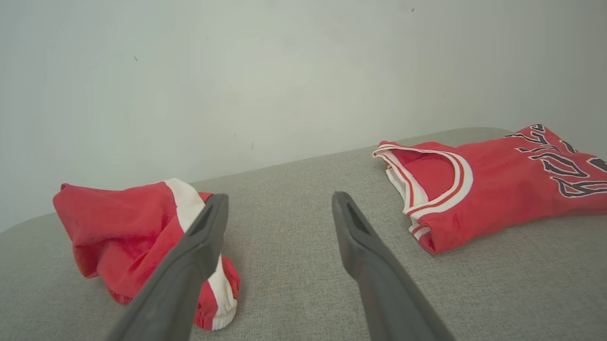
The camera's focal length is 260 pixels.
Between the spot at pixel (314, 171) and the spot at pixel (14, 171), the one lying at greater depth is the spot at pixel (14, 171).
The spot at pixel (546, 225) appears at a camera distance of 228mm.
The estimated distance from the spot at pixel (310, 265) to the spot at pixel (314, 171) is 198mm.
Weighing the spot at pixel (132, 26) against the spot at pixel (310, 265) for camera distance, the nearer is the spot at pixel (310, 265).
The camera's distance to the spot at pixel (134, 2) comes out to 511mm.
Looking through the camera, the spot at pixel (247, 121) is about 602mm away.
